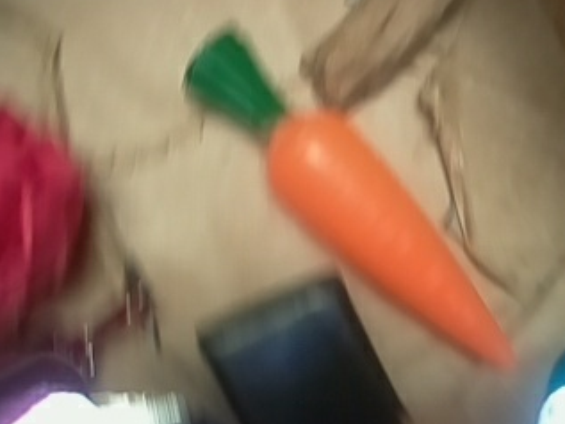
Question: Is it point <57, 278> or point <300, 32> that's closer to the camera?
Answer: point <57, 278>

Question: I'd like to know the distance between point <394, 97> and point <300, 401>. Answer in mm. Roughly is fine.
Answer: 96

Question: Is it the case that point <505, 212> is closer to the camera than point <300, 401>? True or false?
Answer: False

Question: I want to know how far point <82, 123> is from the camera. Answer in mm. Roughly is fine.
Answer: 177

